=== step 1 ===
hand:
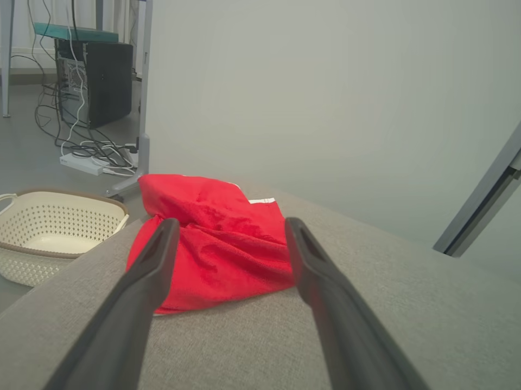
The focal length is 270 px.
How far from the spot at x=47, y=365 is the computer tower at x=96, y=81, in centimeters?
Around 137.2 centimeters, point to point.

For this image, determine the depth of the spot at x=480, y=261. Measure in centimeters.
Roughly 68.0 centimeters from the viewpoint.

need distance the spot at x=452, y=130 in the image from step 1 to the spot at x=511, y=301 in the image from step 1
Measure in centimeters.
roughly 37.2 centimeters

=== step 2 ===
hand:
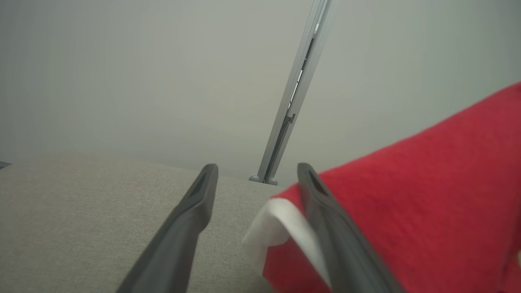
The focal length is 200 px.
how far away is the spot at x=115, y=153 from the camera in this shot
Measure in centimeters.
Looks like 66.8 centimeters.

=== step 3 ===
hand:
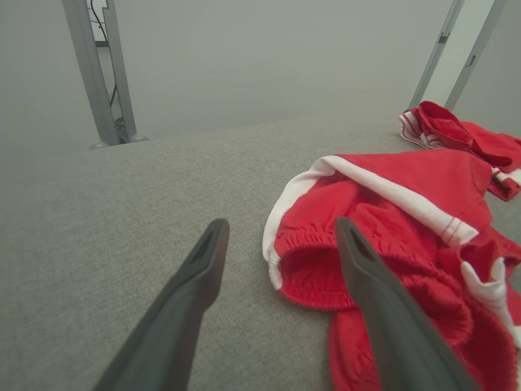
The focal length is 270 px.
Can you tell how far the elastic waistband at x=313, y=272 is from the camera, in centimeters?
It's about 15.5 centimeters away.

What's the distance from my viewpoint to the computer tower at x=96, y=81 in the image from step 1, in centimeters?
It's roughly 119.8 centimeters from the lens.

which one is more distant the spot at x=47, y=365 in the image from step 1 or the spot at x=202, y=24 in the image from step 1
the spot at x=202, y=24 in the image from step 1

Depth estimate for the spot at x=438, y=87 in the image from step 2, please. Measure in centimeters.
The camera is 68.3 centimeters from the spot at x=438, y=87 in the image from step 2.

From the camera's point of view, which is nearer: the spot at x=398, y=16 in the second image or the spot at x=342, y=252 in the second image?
It looks like the spot at x=342, y=252 in the second image is nearer.

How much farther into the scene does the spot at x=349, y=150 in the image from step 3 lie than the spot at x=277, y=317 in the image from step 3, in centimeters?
Around 18.4 centimeters, I think.

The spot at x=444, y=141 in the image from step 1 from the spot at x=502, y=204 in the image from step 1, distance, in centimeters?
They're about 20.0 centimeters apart.

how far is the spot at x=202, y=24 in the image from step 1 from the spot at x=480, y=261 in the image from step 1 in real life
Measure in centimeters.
About 90.6 centimeters.

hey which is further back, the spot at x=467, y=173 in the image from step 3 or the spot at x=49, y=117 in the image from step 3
It's the spot at x=49, y=117 in the image from step 3.

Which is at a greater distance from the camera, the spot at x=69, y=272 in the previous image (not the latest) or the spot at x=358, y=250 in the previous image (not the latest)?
The spot at x=69, y=272 in the previous image (not the latest) sits farther back.

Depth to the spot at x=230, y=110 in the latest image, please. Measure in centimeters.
Depth: 66.5 centimeters.

